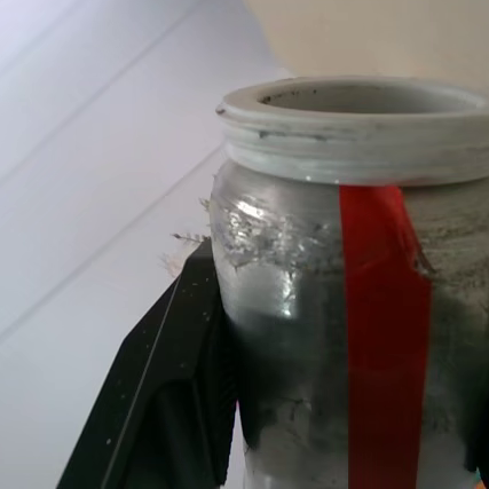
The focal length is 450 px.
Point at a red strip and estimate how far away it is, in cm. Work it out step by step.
Pixel: (386, 293)
Opposite edges: (349, 338), (428, 336)
Span in the image = sqrt((428 - 349)^2 + (338 - 336)^2) = 79 px
Physical span ≈ 1.0 cm
Depth = focal length * physical span / span in the image = 450 * 1.0 / 79 = 5.7 cm
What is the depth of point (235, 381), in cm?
7.3
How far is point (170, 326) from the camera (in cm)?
6.4
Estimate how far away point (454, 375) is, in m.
0.061
